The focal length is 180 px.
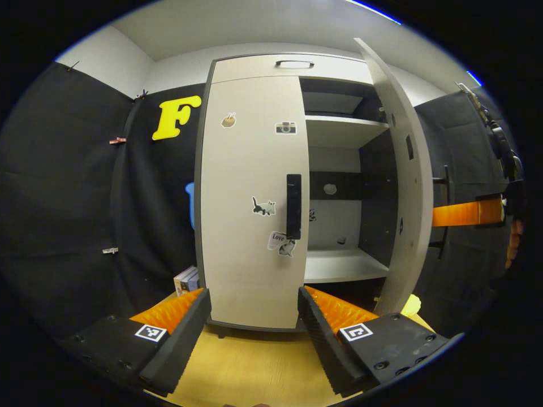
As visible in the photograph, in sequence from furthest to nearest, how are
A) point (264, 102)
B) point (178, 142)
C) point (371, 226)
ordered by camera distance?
1. point (178, 142)
2. point (371, 226)
3. point (264, 102)

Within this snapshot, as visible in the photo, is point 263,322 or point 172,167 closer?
point 263,322

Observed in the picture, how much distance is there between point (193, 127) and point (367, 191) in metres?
0.905

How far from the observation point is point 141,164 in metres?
0.800

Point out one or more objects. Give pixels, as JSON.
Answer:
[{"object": "wood-grain table", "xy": [254, 367]}]

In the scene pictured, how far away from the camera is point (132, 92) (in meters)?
0.749

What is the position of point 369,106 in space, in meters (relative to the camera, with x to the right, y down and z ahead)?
(0.327, -0.352, 0.443)

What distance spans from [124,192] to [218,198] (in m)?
0.801

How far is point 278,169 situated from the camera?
0.396m

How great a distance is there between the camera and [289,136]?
39.0 cm

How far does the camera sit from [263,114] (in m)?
0.395

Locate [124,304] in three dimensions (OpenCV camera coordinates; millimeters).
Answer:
(-904, 740, 679)

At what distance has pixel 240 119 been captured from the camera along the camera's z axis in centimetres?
40.2

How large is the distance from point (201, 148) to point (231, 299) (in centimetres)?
46.5

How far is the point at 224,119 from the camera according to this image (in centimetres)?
40.6

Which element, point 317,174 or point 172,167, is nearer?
point 317,174

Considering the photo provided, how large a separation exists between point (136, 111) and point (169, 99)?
252mm

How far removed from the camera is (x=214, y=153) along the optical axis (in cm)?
41.1
